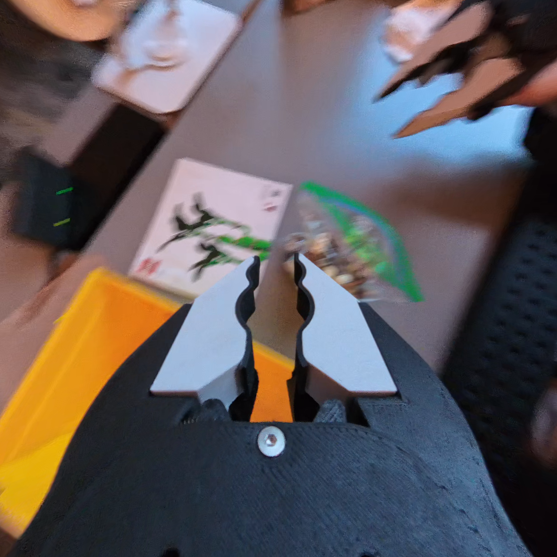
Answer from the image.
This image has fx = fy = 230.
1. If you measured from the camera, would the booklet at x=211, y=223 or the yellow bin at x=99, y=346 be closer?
yellow bin
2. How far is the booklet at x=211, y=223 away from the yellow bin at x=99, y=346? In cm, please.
20.4
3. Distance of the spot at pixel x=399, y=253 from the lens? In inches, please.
8.7
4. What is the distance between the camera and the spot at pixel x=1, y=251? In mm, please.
350
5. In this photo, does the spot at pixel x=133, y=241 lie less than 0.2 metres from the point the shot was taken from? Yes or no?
no
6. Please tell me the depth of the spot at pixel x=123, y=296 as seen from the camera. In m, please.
0.266
